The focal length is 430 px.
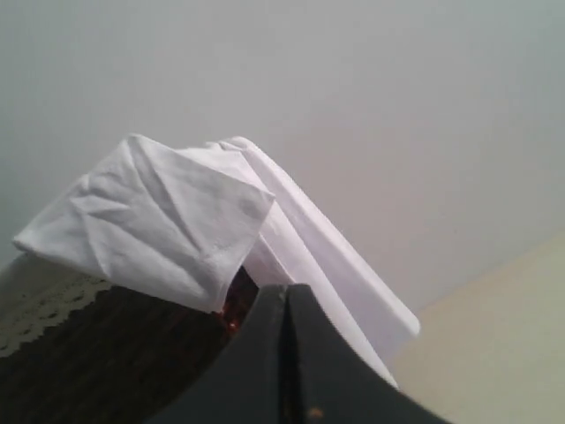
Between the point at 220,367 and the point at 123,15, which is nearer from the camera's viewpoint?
the point at 220,367

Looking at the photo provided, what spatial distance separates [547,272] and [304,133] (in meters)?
0.375

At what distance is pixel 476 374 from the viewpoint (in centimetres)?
48.0

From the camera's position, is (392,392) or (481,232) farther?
(481,232)

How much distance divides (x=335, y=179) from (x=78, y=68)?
1.279ft

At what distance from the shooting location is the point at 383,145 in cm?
63.3

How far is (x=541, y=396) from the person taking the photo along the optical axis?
15.87 inches

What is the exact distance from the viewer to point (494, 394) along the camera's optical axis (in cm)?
43.8

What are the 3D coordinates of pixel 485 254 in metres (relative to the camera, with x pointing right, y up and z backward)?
(0.305, -0.088, -0.654)

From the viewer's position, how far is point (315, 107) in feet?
2.047

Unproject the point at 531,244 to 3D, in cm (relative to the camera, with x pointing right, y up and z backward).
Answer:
(36.7, -7.1, -64.6)

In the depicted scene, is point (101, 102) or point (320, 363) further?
point (101, 102)

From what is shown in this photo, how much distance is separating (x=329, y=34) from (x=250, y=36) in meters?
0.110

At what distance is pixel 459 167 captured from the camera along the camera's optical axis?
24.90 inches

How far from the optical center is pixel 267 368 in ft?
0.252

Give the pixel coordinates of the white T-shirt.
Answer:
[169,222]

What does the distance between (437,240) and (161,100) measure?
449mm

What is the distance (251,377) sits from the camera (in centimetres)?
7.4
